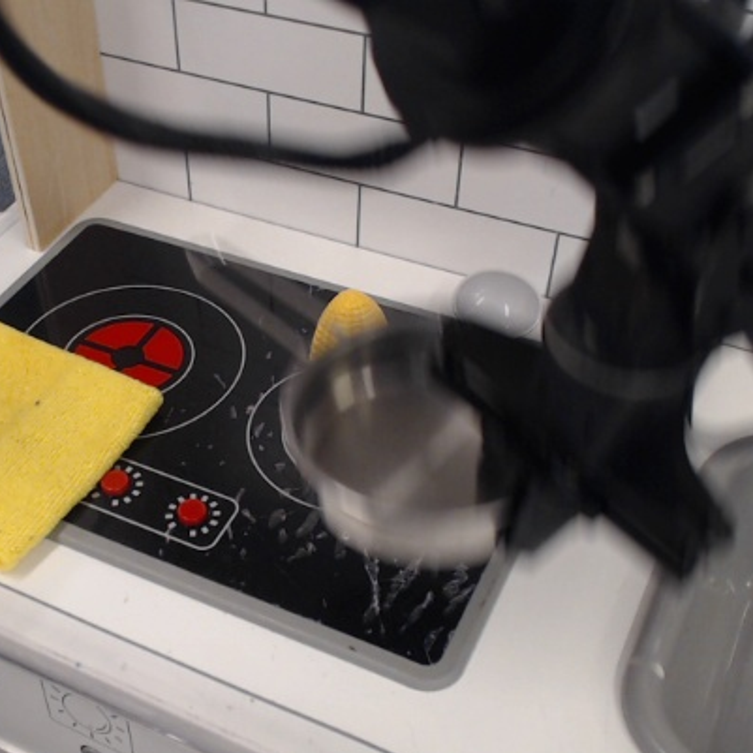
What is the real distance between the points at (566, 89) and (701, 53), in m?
0.041
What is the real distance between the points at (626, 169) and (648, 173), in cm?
0.4
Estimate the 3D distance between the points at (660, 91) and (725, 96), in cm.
1.1
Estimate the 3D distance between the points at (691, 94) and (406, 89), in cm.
5.2
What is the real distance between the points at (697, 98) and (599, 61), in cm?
4.4
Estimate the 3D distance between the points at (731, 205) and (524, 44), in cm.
7.9
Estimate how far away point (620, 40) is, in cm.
15.7
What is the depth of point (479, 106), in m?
0.170
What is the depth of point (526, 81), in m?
0.162
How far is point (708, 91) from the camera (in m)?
0.191
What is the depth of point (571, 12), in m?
0.153
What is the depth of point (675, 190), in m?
0.206
